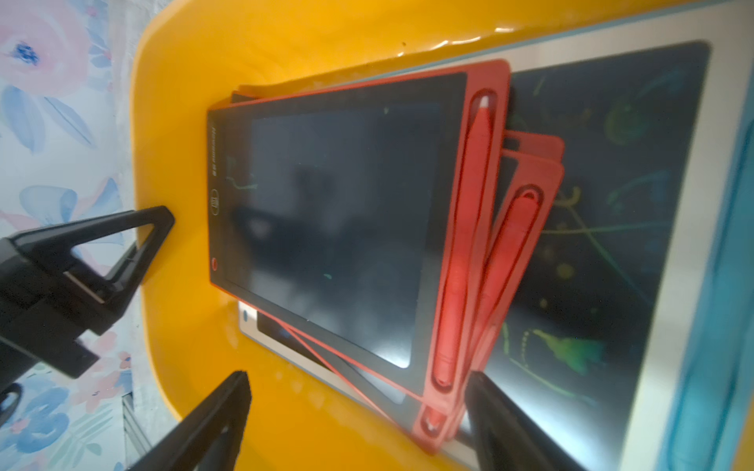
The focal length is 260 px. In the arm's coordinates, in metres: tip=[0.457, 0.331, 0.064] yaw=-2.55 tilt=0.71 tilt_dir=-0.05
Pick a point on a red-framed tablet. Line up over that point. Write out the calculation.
Red-framed tablet: at (352, 179)
Going straight down, the gripper lands at: (412, 342)
Gap right in the image ≈ -0.036 m
Gap up in the image ≈ 0.076 m
Image right, in the arm's axes = (cos(yaw), sin(yaw)) = (cos(-2.55), sin(-2.55)) = (-0.830, -0.558)
Image up, in the arm's axes = (-sin(yaw), cos(yaw)) = (0.558, -0.830)
Move = gap right × image right + gap up × image up = -0.036 × (-0.830, -0.558) + 0.076 × (0.558, -0.830) = (0.072, -0.043) m
New position = tip + move = (0.457, 0.331) + (0.072, -0.043) = (0.529, 0.288) m
Distance to move = √(0.072² + (-0.043)²) = 0.084 m
Already lined up (within 0.02 m)? 0.084 ≥ 0.02, so no
